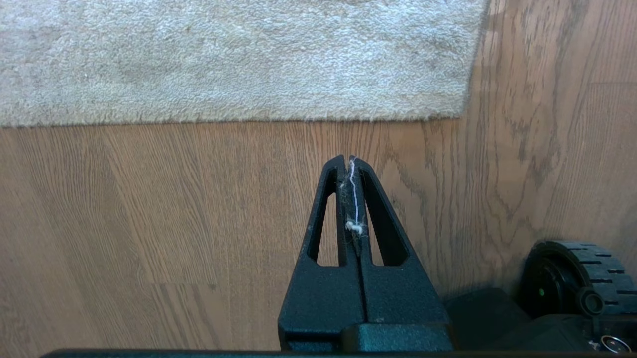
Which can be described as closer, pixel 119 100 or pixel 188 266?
pixel 119 100

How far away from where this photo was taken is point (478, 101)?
41.4 centimetres

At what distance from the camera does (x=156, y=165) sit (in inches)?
18.32

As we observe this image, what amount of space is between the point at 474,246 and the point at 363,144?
0.242 metres

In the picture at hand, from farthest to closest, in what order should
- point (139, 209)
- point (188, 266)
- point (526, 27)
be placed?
point (188, 266)
point (139, 209)
point (526, 27)

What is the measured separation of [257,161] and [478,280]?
403 mm

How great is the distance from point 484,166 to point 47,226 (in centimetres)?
67.7

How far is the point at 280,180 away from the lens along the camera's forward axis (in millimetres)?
468

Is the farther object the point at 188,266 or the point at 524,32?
the point at 188,266

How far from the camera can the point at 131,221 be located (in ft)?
1.665

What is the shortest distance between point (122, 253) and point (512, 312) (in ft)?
1.939

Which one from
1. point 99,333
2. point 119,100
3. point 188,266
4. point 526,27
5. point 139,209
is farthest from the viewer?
point 99,333

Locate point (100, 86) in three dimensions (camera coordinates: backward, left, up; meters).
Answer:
(-0.413, 0.280, 0.125)

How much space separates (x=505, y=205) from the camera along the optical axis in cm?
47.2

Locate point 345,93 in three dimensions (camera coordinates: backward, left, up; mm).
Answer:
(-394, -32, 109)

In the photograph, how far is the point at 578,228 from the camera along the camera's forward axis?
48.3cm

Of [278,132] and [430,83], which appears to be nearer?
[430,83]

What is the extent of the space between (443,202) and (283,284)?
289 millimetres

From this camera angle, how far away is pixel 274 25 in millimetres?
376

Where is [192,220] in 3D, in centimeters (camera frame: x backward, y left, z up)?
(-50.1, 19.5, -5.7)

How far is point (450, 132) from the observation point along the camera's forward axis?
0.431 metres

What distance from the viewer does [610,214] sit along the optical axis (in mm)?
472

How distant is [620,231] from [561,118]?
0.218 m
